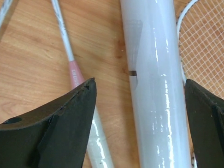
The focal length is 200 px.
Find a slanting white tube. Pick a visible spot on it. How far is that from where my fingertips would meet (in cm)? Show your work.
Where the fingertips would meet: pixel (140, 82), depth ≈ 14.9 cm
Slanting white tube: pixel (151, 52), depth ≈ 21.9 cm
Ahead = object depth − fingertip depth = 21.9 − 14.9 = 7.0 cm
Right of the fingertips ≈ 1.1 cm
Down from the fingertips ≈ -2.4 cm
Straight-line distance = √(ahead² + right² + down²) = √(7.0² + 1.1² + (-2.4)²) = 7.5 cm
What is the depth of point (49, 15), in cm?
24.0
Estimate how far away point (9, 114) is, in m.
0.223
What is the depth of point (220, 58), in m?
0.330
